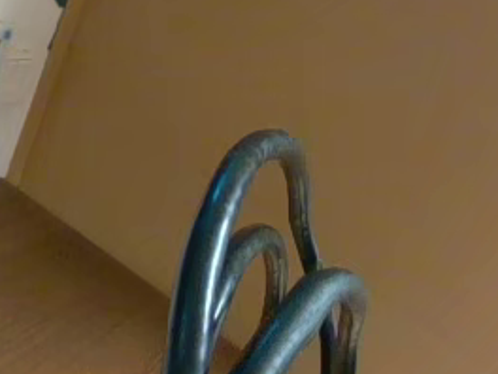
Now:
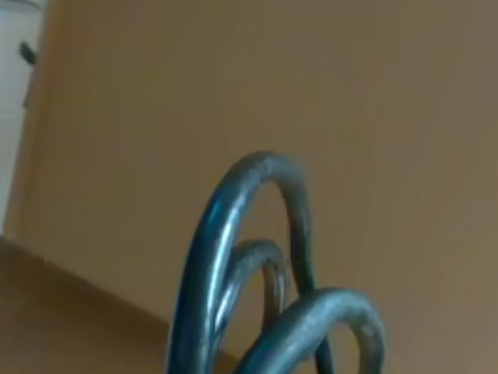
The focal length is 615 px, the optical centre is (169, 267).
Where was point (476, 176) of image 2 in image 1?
[493, 190]
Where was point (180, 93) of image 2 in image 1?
[208, 60]
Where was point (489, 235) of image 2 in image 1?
[496, 251]
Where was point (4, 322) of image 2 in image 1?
out of view
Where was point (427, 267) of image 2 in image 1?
[428, 274]
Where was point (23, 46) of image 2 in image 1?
out of view
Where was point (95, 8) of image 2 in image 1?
out of view
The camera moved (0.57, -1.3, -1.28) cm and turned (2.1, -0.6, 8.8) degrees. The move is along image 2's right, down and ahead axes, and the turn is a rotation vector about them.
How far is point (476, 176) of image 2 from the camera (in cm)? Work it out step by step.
In image 1: (493, 190)
Lens distortion: small
Without the rotation = (493, 190) rotated by (-2.1, 0.6, -8.8) degrees = (486, 163)
Disparity in y = 163 - 176 = -13 px
Pixels from centre = 163 - 267 = -104 px
Depth = (focal length · move down - pixels from centre · move ahead) / disparity = (615 · (-1.3) - (-104) · (-1.28)) / (-13) = (-799.5 - 133.12) / (-13) = -932.62 / (-13) = 71.7 cm
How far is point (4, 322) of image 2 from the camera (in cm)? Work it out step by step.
In image 1: out of view, so can't triangulate
Depth ≈ 83.6 cm
